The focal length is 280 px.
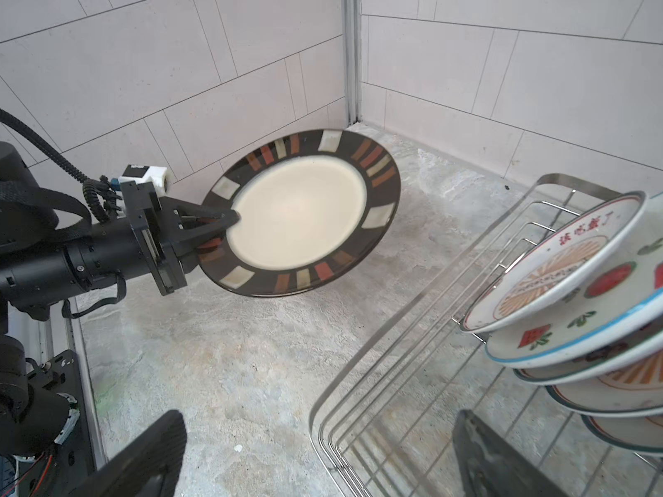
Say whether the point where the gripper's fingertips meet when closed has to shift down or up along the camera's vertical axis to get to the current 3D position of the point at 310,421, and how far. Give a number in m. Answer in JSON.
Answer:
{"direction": "down", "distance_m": 0.123}

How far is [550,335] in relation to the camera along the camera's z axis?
23.4 cm

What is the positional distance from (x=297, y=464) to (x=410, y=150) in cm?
58.4

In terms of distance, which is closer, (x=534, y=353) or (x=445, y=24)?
(x=534, y=353)

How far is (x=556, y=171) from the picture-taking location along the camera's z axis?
50.7cm

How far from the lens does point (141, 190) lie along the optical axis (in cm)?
26.1

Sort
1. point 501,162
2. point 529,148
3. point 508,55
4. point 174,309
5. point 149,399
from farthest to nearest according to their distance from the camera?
point 501,162, point 529,148, point 508,55, point 174,309, point 149,399

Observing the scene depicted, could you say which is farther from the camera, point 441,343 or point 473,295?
point 473,295

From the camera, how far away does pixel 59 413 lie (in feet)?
0.959

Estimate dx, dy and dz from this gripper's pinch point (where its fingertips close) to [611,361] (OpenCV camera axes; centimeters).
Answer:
(18.2, 0.9, 9.3)

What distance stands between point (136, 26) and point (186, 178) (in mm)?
238

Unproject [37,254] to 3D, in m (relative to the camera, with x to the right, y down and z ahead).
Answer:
(-0.250, 0.004, 0.218)

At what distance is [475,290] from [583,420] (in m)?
0.167

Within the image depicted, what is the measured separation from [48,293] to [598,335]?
1.371 feet

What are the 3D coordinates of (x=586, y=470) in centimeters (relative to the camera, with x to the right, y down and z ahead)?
(23.5, 19.2, 26.3)

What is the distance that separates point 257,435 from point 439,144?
0.628 m

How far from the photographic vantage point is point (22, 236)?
0.201 meters

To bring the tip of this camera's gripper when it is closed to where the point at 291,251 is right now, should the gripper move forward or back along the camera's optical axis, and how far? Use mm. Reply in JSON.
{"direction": "forward", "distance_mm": 188}

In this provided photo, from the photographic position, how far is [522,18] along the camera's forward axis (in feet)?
1.483

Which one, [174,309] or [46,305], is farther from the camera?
[174,309]

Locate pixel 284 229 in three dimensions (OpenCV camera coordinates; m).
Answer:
(-0.053, -0.018, 0.304)

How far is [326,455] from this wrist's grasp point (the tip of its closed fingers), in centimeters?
23.9

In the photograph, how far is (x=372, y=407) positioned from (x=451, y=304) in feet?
0.537

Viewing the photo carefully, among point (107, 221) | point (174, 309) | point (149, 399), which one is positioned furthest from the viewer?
point (174, 309)

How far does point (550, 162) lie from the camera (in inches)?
19.97

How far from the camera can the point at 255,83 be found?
59.5 cm

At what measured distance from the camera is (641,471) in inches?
10.28
